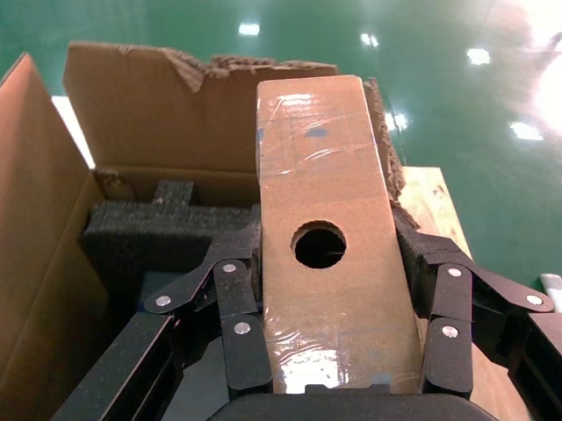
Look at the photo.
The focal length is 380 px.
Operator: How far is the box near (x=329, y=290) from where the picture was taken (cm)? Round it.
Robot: about 13 cm
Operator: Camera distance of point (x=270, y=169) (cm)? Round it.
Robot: about 15 cm
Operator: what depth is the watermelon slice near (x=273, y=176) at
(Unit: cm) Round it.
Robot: no watermelon slice in this image
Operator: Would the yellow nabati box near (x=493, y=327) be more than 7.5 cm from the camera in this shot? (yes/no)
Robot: not found
